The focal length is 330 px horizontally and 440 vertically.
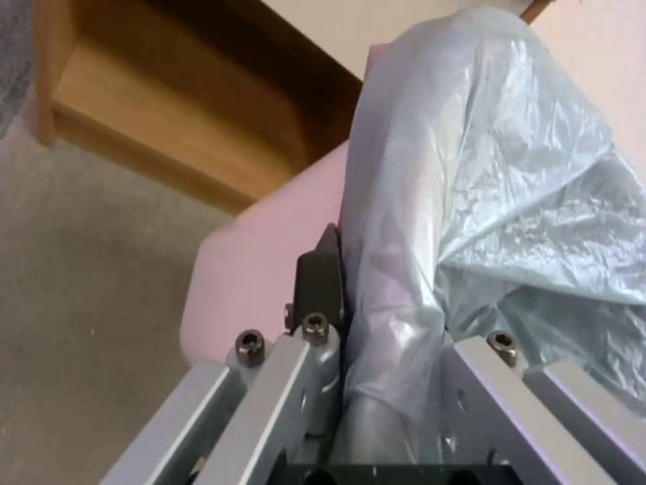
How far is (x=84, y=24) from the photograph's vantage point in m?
0.412

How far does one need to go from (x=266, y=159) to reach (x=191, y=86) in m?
0.132

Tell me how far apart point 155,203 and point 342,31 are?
31.2 centimetres

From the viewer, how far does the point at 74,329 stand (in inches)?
14.21

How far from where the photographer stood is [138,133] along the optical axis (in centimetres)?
40.7

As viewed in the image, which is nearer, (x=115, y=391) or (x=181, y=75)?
(x=115, y=391)

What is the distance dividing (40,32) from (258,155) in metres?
0.263

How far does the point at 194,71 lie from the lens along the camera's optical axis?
0.488 metres

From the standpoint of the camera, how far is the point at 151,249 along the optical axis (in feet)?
1.431

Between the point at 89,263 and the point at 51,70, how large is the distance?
0.163m

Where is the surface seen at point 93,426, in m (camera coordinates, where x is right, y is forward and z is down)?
(-0.241, 0.340, 0.144)

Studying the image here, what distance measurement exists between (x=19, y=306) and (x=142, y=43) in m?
0.289

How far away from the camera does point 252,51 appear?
577 millimetres

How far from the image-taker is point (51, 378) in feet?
1.103

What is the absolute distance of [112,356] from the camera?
1.218 feet

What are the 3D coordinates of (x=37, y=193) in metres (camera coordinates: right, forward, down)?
(-0.337, 0.383, -0.043)

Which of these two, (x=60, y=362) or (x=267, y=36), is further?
(x=267, y=36)

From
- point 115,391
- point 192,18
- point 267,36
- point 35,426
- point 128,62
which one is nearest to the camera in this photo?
point 35,426

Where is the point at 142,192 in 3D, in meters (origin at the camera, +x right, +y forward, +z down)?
(-0.251, 0.452, -0.052)

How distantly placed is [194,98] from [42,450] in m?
0.356

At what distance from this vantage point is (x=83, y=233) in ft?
1.301

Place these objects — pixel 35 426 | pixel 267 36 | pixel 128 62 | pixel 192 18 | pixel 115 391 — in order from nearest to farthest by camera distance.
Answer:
1. pixel 35 426
2. pixel 115 391
3. pixel 128 62
4. pixel 192 18
5. pixel 267 36

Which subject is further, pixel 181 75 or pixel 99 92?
pixel 181 75
